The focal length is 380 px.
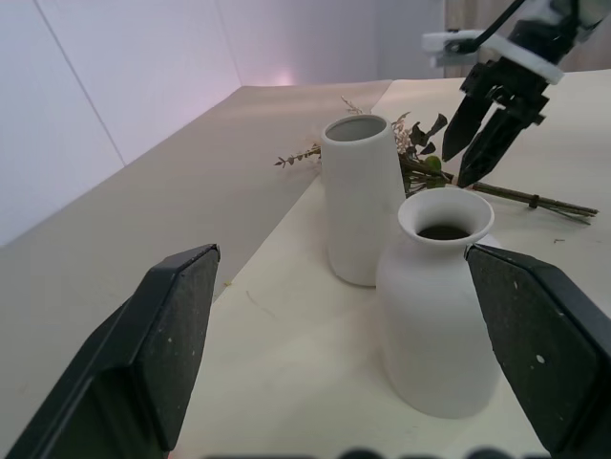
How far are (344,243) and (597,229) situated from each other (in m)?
0.247

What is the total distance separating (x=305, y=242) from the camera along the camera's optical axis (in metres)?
0.426

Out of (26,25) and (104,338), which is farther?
(26,25)

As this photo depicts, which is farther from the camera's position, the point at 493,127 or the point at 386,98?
the point at 386,98

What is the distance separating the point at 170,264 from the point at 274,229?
37.8cm

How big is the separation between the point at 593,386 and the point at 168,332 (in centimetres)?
7.2

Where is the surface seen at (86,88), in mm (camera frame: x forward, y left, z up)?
(646, 382, 246)

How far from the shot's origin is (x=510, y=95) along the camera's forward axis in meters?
0.314

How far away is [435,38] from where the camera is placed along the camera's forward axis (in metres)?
0.326

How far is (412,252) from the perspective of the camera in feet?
0.651

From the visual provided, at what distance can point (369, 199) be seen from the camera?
0.974 ft

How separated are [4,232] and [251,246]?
1.348ft

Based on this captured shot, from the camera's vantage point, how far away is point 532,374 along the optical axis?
7.5 centimetres

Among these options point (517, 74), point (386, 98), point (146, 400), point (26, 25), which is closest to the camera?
point (146, 400)

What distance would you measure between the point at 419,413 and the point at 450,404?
0.028m

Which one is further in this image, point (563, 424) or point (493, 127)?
point (493, 127)

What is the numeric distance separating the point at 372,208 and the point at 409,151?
0.528ft

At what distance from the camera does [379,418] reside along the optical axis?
10.09 inches

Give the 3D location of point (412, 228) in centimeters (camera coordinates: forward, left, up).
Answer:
(20.6, -5.8, 0.1)

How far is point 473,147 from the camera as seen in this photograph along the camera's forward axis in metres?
0.346

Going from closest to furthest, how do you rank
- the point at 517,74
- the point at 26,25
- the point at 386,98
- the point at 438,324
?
the point at 438,324 < the point at 517,74 < the point at 26,25 < the point at 386,98

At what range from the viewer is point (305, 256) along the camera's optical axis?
40.7 cm

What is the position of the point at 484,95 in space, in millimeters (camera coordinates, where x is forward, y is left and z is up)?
(330, -157, 119)
